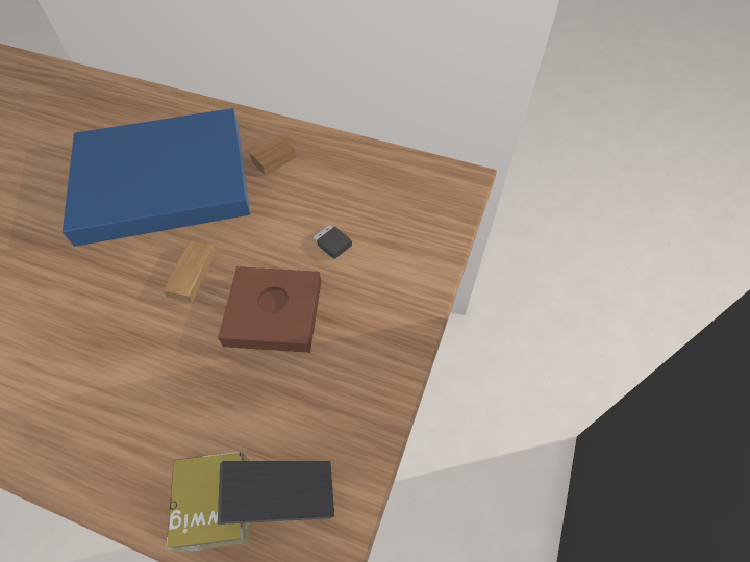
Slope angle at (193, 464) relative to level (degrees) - 0°
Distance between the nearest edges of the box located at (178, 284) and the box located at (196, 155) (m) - 0.03 meters
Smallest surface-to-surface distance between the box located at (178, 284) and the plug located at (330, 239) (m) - 0.11 meters
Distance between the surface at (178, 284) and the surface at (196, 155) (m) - 0.17 meters
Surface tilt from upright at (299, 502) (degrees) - 62°
